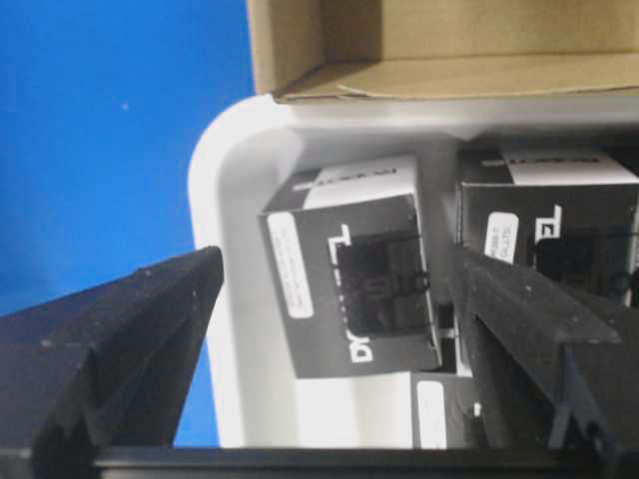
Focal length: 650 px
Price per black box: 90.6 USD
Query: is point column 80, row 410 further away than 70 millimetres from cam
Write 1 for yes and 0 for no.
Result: 1
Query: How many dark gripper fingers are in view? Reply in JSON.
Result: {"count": 2}
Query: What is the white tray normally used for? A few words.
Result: holding and organizing items
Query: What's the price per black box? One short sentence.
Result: Each black box costs 90.6 USD.
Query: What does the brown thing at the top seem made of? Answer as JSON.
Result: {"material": "cardboard"}
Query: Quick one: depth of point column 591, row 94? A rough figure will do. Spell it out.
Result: One hundred sixty-nine millimetres.
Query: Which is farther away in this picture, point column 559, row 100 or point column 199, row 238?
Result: Point column 199, row 238.
